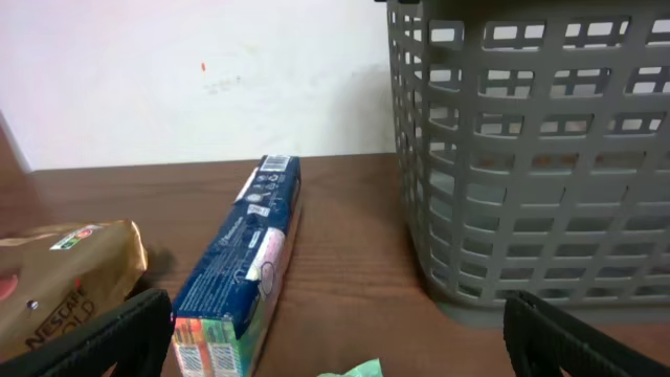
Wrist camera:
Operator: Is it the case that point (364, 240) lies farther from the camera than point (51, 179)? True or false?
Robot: False.
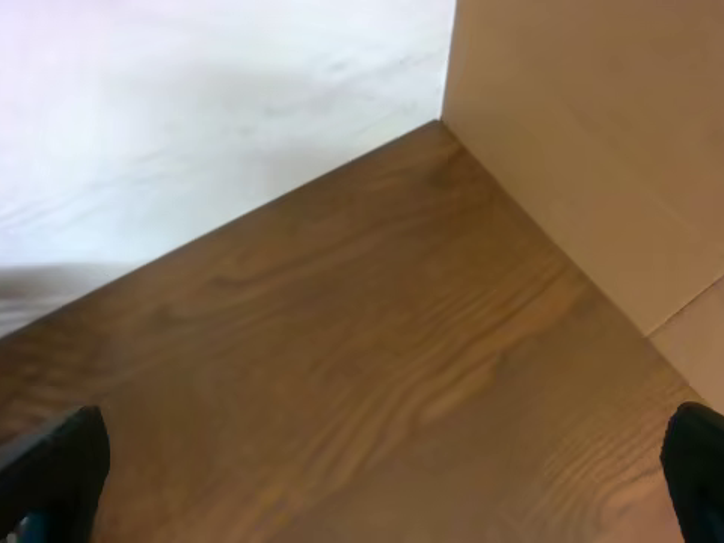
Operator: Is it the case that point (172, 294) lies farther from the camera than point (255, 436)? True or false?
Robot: True.
